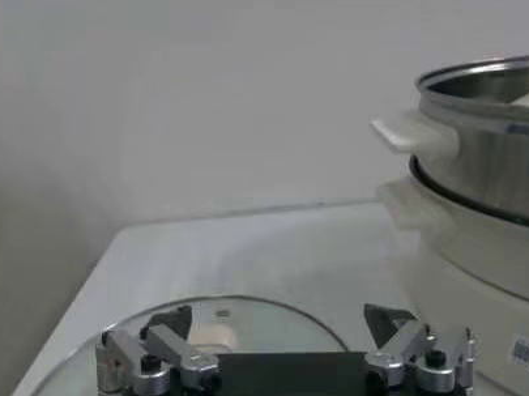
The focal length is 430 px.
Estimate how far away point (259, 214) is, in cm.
67.4
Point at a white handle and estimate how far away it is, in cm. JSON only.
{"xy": [417, 135], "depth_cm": 30.3}
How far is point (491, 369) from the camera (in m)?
0.316
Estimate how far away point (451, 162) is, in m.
0.303
